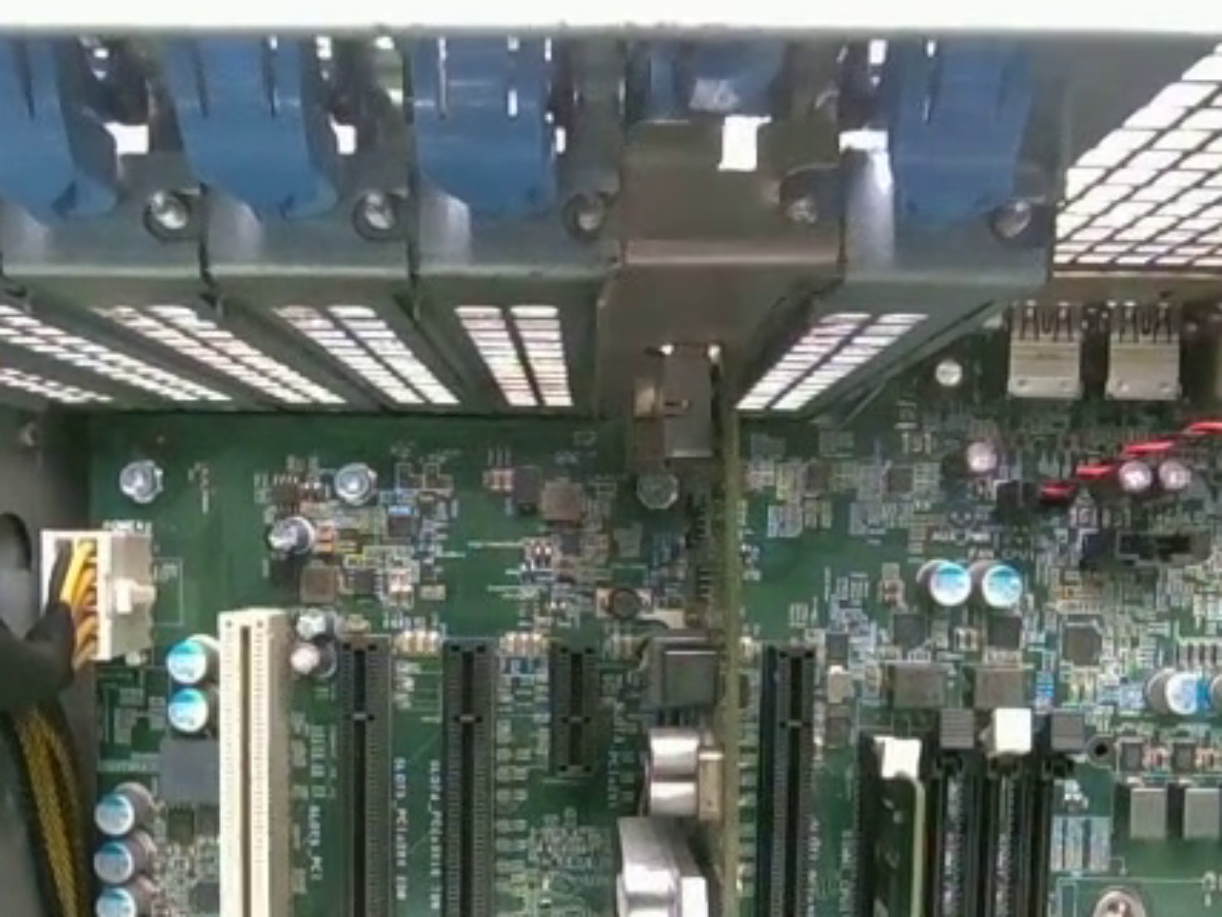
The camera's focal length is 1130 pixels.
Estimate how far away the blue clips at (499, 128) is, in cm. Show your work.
Actual size ≈ 1.2 cm
Edge pixels: (416, 131), (553, 127)
Size in pixels = √((553 - 416)² + (131 - 127)²) = 137 px
Distance = focal length × actual size / size in pixels = 1130 × 1.2 / 137 = 9.9 cm
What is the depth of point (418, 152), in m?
0.10
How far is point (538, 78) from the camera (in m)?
0.10
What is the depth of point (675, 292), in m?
0.12
